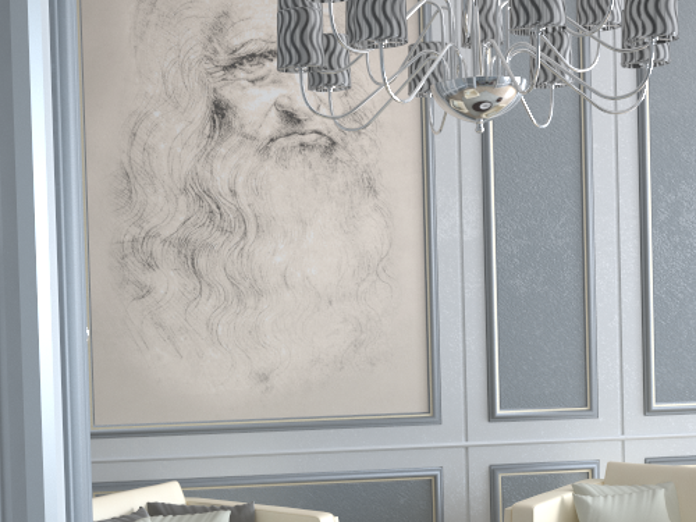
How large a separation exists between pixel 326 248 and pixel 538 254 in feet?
2.56

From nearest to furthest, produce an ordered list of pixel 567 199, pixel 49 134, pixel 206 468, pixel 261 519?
pixel 49 134, pixel 261 519, pixel 206 468, pixel 567 199

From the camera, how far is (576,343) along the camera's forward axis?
15.1 feet

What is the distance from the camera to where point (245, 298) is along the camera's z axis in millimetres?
4374

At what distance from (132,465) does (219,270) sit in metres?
0.75

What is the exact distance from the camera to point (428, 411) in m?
4.50

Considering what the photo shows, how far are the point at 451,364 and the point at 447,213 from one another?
543 mm

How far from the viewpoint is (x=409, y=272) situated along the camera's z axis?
14.7ft

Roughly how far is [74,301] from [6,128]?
13 cm

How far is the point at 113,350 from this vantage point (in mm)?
4277

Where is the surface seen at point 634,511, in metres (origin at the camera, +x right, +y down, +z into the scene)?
(0.91, 0.80, 4.01)

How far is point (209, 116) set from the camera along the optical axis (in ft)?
14.3

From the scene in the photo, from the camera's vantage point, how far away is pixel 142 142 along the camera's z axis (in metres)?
4.31

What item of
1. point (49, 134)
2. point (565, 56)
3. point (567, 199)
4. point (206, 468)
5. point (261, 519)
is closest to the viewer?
point (49, 134)

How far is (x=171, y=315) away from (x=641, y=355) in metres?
1.73

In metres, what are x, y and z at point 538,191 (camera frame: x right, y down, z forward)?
(0.68, -0.25, 4.59)

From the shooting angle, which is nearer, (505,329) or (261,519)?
(261,519)

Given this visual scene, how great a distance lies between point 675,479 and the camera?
4.17 meters

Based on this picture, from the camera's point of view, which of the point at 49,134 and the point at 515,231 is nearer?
the point at 49,134

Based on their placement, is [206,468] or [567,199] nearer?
[206,468]

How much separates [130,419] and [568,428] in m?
1.60

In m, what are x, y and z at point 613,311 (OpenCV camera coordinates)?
(0.96, 0.19, 4.64)

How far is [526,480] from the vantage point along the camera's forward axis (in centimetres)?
456
